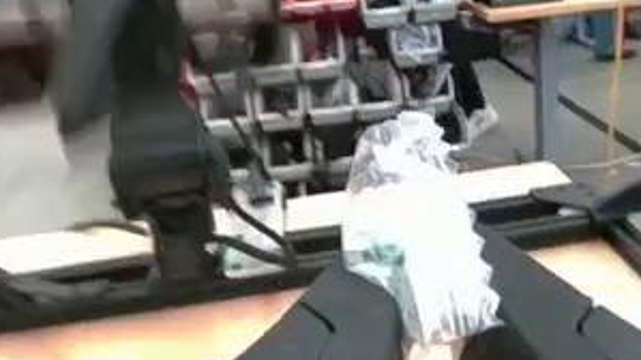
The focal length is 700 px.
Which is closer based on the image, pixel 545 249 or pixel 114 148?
pixel 114 148

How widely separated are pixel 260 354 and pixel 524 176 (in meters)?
0.693

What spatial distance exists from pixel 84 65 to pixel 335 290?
11.7 cm

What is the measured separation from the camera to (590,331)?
6.8 cm

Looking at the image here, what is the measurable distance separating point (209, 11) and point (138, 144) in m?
0.322

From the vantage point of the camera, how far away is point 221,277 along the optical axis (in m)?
0.598

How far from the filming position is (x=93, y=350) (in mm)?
554

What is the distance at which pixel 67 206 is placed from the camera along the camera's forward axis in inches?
114.98

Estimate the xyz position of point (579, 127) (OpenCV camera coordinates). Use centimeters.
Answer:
(118.8, -24.2, 309.6)

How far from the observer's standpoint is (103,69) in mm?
180

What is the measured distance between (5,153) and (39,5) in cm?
386.7

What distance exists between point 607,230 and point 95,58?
1.700 ft

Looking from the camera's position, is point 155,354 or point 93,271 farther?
point 93,271

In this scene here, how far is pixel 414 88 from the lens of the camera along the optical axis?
7.255 ft

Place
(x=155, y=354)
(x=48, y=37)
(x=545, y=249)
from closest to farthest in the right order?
(x=48, y=37), (x=155, y=354), (x=545, y=249)

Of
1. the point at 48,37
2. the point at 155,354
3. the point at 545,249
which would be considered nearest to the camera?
the point at 48,37

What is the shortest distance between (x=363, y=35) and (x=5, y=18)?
1.998 meters

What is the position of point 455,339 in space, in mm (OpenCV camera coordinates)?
(16, 19, 83)

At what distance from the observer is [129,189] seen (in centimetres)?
54.9

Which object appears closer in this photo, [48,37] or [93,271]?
[48,37]

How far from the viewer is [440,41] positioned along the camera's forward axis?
2.126m

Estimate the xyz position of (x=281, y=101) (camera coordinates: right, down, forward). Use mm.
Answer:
(-121, -254, 2218)

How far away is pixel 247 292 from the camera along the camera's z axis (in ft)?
1.957
